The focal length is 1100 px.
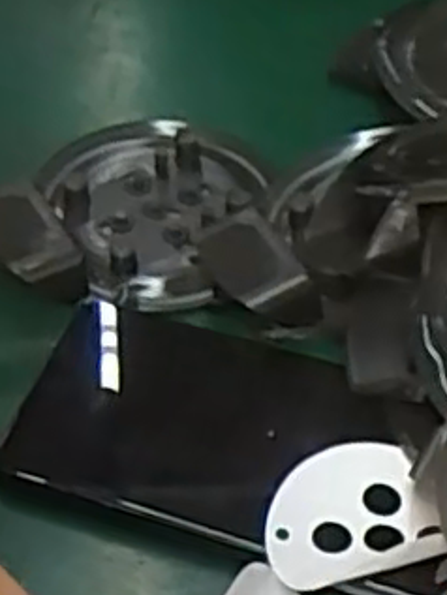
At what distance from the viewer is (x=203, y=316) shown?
0.351m

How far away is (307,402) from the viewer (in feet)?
1.059

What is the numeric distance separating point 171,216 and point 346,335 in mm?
82

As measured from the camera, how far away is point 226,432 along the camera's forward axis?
12.63 inches

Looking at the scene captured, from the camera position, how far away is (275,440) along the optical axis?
1.035 feet

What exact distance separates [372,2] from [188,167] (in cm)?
11.9

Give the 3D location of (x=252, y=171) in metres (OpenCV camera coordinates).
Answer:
(0.010, -0.044, 0.396)

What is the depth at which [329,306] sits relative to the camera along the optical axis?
342 millimetres

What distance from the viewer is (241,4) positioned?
0.498 m

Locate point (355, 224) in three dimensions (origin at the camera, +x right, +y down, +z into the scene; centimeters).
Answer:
(4.0, -2.2, 34.3)

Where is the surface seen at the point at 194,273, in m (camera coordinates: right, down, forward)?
(-0.010, -0.008, 0.367)

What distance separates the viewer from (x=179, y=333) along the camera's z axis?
34.7cm

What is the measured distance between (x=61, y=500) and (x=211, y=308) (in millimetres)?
83

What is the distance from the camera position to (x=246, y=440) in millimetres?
317

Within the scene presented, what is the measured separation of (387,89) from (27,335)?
0.162 meters

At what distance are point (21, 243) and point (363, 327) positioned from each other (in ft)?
0.372

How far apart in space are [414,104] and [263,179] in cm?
6.0

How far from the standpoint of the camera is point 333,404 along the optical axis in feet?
1.051
